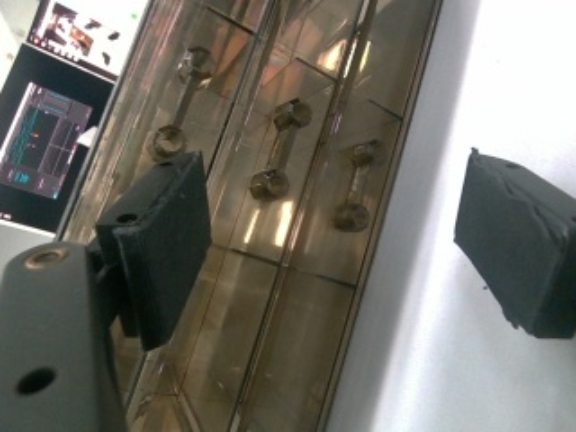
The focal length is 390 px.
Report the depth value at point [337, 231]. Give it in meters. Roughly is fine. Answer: 0.14 meters from the camera.
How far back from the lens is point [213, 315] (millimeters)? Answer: 127 millimeters from the camera.
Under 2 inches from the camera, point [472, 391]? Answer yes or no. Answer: no
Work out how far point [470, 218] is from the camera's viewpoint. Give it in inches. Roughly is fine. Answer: That's 4 inches.
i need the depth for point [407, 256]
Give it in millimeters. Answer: The camera is 138 millimeters from point [407, 256].
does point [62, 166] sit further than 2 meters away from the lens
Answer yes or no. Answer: no
